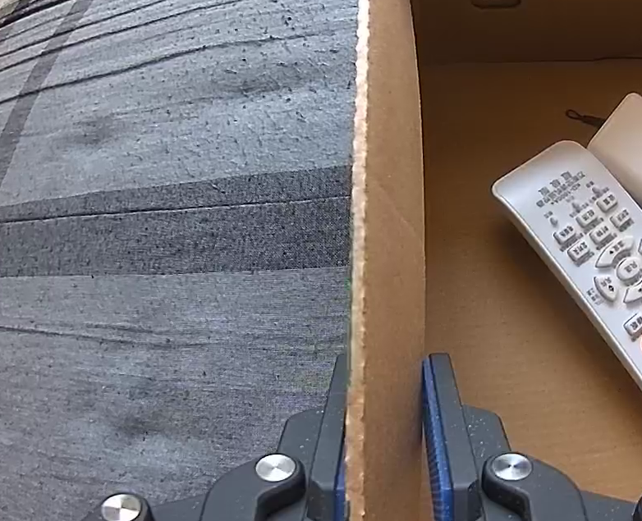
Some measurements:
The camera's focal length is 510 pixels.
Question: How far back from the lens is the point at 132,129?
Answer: 29.7 cm

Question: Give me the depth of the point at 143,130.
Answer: 29.5 cm

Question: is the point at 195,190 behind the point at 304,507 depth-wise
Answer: Yes

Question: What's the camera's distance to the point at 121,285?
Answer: 24.7 cm

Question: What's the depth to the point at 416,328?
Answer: 12.3 cm

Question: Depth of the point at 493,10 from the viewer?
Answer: 21.8 cm

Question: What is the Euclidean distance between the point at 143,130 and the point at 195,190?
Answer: 7.2 cm

